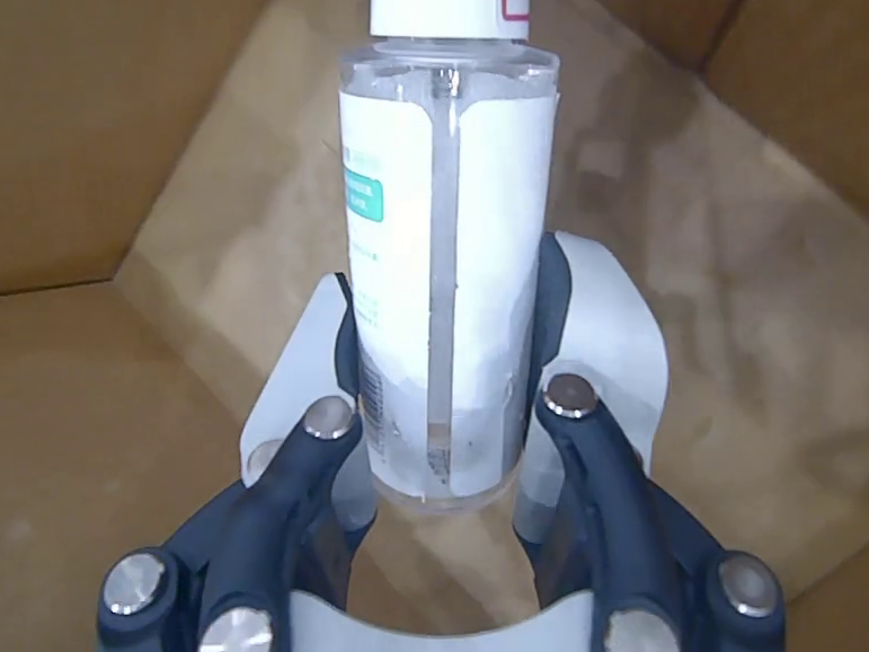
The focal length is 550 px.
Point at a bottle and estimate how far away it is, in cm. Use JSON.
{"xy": [450, 106], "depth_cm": 7.9}
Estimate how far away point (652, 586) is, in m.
0.061
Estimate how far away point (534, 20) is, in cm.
18.3
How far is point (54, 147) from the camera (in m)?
0.176
